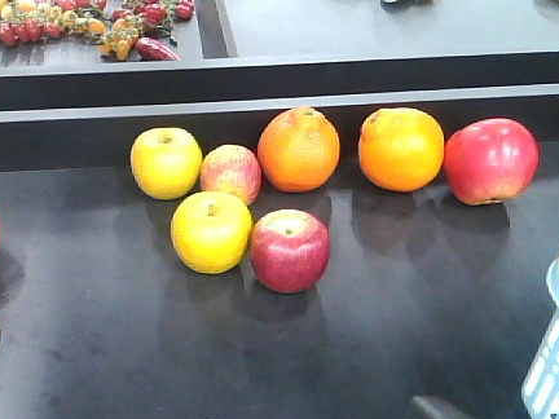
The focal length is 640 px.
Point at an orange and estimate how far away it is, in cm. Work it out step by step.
Position in the image: (298, 149)
Endpoints: (280, 112), (317, 186)
Size in pixels = √((317 − 280)² + (186 − 112)²) = 83 px
Physical size ≈ 9.1 cm
Depth = focal length × physical size / size in pixels = 640 × 9.1 / 83 = 70.2 cm
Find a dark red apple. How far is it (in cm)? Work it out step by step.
Position in the image: (491, 155)
Endpoints: (479, 122), (505, 200)
Size in pixels = √((505 − 479)² + (200 − 122)²) = 82 px
Physical size ≈ 8.6 cm
Depth = focal length × physical size / size in pixels = 640 × 8.6 / 82 = 67.1 cm
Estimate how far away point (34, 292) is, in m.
0.630
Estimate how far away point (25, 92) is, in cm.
81.2
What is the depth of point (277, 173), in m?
0.715
